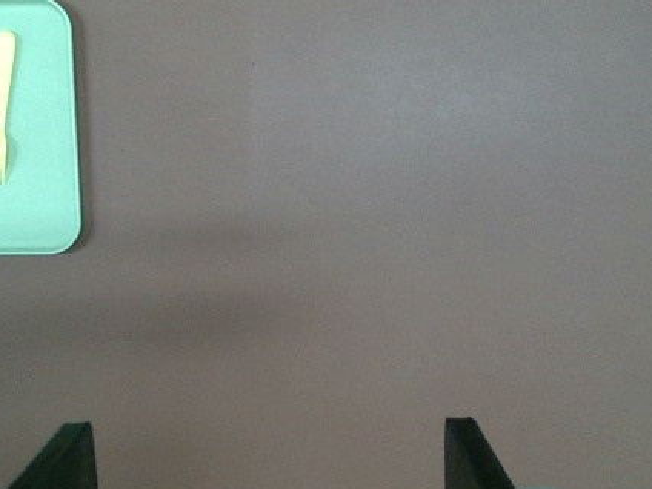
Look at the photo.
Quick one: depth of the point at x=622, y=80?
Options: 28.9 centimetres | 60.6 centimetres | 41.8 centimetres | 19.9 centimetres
60.6 centimetres

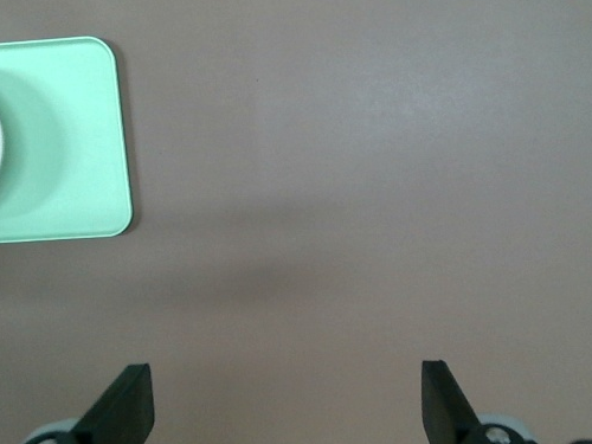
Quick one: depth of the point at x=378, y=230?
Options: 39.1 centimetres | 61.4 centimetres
61.4 centimetres

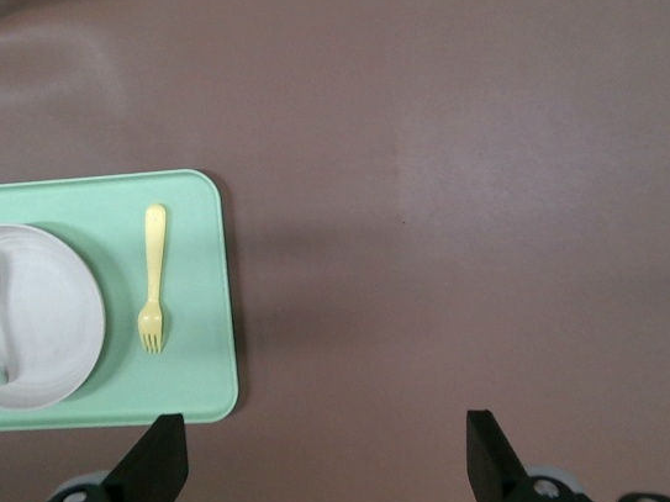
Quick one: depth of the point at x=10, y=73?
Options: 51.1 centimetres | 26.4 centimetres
51.1 centimetres

